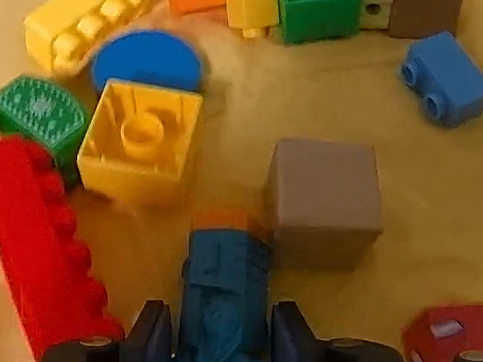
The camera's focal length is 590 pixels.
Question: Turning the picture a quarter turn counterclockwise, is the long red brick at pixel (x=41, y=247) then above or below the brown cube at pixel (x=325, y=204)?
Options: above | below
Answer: below

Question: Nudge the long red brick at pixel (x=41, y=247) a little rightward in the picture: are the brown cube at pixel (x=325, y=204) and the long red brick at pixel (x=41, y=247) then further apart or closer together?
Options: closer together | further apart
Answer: closer together

